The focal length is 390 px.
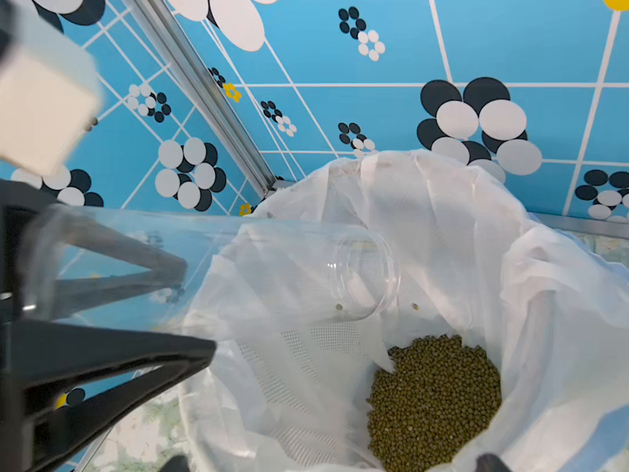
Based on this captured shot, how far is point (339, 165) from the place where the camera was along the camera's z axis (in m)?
0.313

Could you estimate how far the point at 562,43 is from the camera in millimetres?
391

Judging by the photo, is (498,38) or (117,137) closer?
(498,38)

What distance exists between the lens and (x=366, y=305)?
0.408 metres

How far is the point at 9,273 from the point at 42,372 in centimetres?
4.7

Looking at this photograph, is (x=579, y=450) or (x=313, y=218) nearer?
(x=579, y=450)

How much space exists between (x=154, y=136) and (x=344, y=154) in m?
0.316

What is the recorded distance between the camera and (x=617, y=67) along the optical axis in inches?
15.02

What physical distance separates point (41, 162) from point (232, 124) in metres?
0.664

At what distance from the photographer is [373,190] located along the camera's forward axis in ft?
1.030

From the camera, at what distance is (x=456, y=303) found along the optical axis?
376mm

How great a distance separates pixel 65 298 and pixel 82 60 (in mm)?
87

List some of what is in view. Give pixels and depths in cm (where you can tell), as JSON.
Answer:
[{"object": "tall clear lidless jar", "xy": [286, 269]}, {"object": "moldy mung beans", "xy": [433, 404], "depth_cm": 41.4}]

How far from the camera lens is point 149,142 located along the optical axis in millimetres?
652

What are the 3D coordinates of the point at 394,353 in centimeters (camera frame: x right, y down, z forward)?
(9.8, 13.4, 46.6)

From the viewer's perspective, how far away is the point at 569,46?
1.280 feet

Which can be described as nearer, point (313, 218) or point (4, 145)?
point (4, 145)

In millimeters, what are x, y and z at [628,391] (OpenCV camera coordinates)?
(145, 68, 175)
